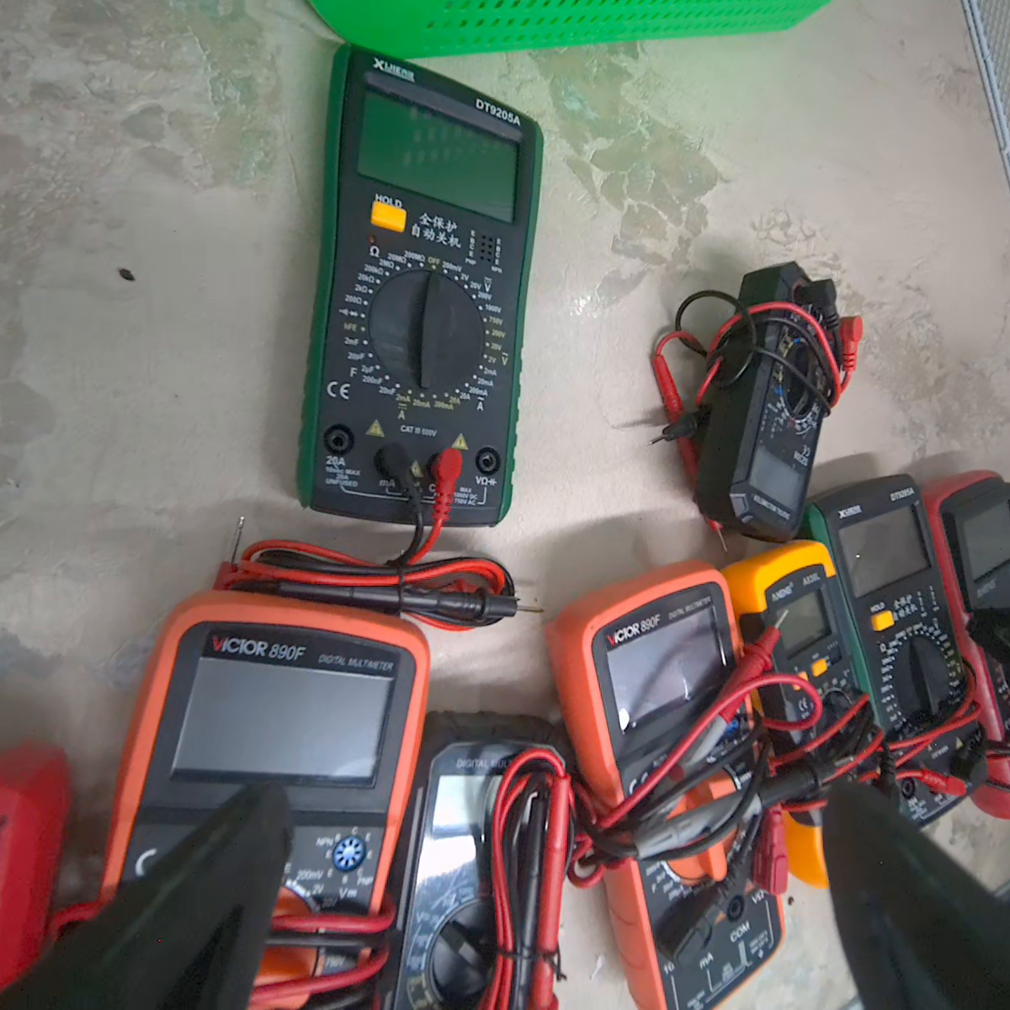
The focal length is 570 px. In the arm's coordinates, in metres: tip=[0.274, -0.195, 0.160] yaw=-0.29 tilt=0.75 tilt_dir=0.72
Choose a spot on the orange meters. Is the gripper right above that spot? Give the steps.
Orange meters: at (276, 700)
Spot straight below the gripper: (428, 700)
Gap right in the image ~ -0.044 m
Gap up in the image ~ 0.003 m
Image right, in the arm's axes = (cos(yaw), sin(yaw)) = (cos(-0.29), sin(-0.29)) = (0.958, -0.286)
Image up, in the arm's axes = (-sin(yaw), cos(yaw)) = (0.286, 0.958)
Move = gap right * image right + gap up * image up = -0.044 * (0.958, -0.286) + 0.003 * (0.286, 0.958) = (-0.041, 0.015) m
Goal = tip + move = (0.274, -0.195) + (-0.041, 0.015) = (0.233, -0.180) m
Length of the move = sqrt((-0.041)**2 + 0.015**2) = 0.044 m
Lined up (within 0.02 m)? 0.044 >= 0.02, so no
